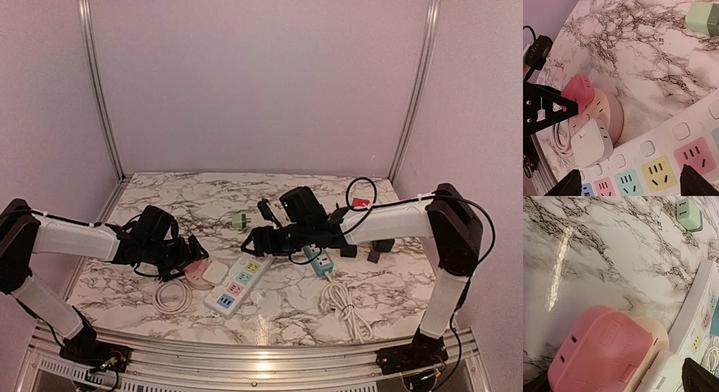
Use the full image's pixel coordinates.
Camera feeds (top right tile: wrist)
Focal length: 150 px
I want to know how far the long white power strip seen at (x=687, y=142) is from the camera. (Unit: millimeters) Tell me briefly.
That's 132 mm.
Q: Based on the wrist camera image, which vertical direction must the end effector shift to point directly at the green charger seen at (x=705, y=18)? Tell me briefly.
Head up to aim at the green charger seen at (x=705, y=18).
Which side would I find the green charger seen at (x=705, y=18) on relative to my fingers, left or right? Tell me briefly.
From what I can see, right.
